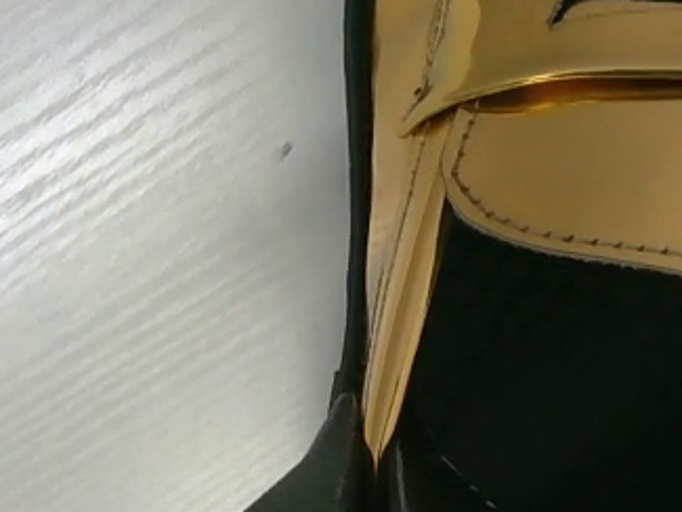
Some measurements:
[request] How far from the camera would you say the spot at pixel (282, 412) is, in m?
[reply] about 0.20 m
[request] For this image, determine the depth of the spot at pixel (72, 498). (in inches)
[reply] about 8 in
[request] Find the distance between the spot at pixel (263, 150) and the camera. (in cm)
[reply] about 19 cm
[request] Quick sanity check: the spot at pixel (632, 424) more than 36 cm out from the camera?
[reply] no
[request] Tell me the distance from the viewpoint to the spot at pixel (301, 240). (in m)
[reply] about 0.19 m
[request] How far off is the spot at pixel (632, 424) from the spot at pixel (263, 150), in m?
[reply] about 0.10 m
